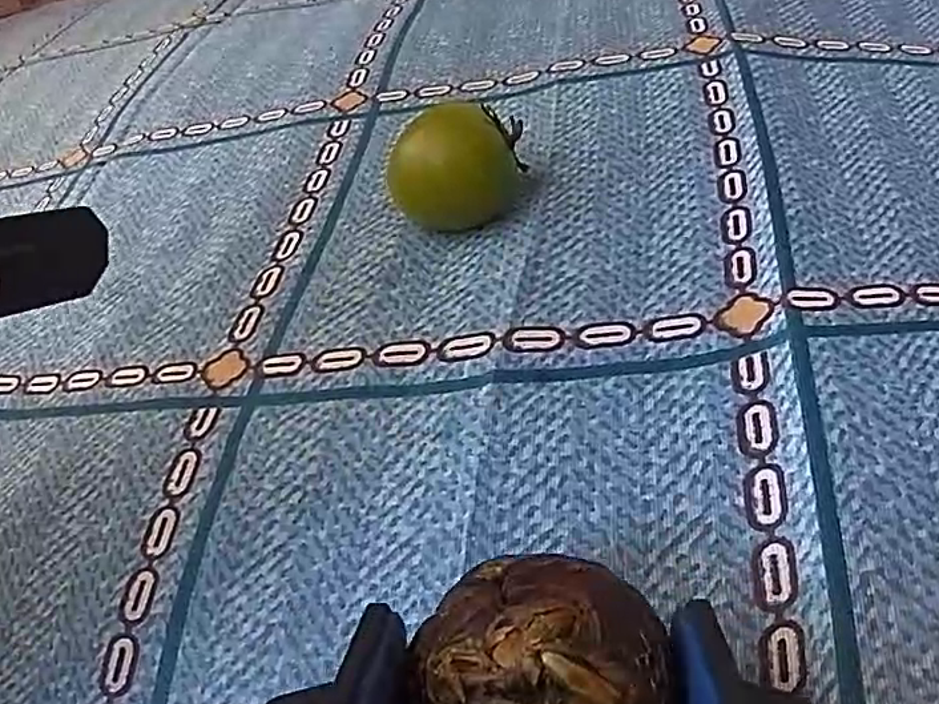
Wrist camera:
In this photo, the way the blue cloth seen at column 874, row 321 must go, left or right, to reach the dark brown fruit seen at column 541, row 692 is left.
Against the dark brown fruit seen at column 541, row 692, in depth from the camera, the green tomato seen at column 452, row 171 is farther.
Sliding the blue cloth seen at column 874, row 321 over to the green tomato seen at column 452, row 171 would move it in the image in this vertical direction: up.
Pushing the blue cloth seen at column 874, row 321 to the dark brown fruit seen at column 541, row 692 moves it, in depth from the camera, closer
